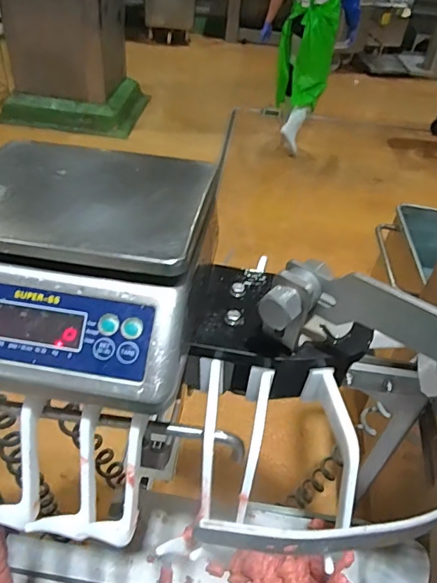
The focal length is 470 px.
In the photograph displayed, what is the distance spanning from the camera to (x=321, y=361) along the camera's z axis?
45.6 cm

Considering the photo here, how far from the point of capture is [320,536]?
0.351 metres

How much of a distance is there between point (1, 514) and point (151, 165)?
35.3cm

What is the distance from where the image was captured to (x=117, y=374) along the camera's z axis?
357 millimetres

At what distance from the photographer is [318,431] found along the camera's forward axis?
1779 millimetres

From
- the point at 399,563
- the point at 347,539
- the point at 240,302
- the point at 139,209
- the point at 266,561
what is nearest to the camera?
the point at 347,539

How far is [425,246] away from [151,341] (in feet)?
5.888

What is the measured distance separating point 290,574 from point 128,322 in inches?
25.73

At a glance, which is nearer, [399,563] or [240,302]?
[240,302]

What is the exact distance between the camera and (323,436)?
5.770 feet

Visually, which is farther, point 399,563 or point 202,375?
point 399,563

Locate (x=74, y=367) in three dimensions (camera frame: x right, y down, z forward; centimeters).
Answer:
(-11.3, 6.1, 36.1)

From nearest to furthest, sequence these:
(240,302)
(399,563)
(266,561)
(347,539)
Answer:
(347,539) → (240,302) → (266,561) → (399,563)

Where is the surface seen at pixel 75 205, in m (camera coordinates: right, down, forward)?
(-0.124, -0.071, 0.416)

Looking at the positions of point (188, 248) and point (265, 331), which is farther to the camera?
point (265, 331)

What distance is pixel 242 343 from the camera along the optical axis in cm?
44.3

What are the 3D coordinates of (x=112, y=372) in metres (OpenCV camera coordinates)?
(-0.083, 0.064, 0.358)

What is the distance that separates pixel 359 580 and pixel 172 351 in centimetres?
75.3

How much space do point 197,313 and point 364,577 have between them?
28.35 inches

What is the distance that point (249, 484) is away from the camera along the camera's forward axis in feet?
1.268

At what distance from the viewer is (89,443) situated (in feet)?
1.272

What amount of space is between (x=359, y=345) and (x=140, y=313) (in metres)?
0.223

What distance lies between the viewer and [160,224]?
1.329 feet
